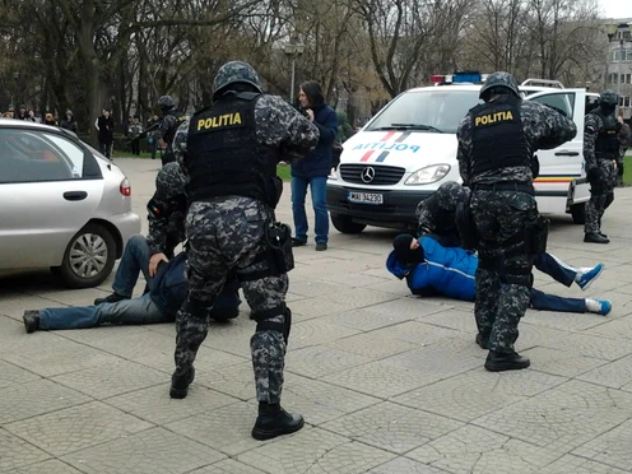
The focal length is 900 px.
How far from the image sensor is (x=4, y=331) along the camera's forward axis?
6382 mm

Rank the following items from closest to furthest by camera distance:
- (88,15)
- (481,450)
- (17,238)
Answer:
(481,450), (17,238), (88,15)

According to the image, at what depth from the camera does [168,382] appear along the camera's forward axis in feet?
17.1

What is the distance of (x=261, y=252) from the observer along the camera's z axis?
13.9 feet

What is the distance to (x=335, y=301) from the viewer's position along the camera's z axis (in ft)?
24.8

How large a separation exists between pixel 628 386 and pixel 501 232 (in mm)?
1160

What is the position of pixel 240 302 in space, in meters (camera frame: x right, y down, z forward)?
(-0.55, 0.48, 6.59)

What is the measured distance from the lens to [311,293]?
25.9 ft

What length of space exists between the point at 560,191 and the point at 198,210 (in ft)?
27.0

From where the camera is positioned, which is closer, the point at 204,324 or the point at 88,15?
the point at 204,324

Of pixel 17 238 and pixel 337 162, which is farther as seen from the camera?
pixel 337 162

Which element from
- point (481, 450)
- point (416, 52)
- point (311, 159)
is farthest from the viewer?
point (416, 52)

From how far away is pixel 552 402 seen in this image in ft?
16.0

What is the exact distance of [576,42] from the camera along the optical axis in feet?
153

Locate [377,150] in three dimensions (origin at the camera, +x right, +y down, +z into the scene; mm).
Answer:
(738, -1027, 10745)

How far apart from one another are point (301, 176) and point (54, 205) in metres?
3.45

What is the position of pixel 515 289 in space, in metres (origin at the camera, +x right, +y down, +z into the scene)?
(1.21, 0.32, 5.46)

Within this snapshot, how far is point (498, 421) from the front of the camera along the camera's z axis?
458 cm

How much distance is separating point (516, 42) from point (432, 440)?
4388 centimetres

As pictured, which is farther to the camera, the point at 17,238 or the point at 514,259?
the point at 17,238

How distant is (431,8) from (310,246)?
3796 cm

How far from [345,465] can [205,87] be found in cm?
3975

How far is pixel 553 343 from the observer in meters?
6.14
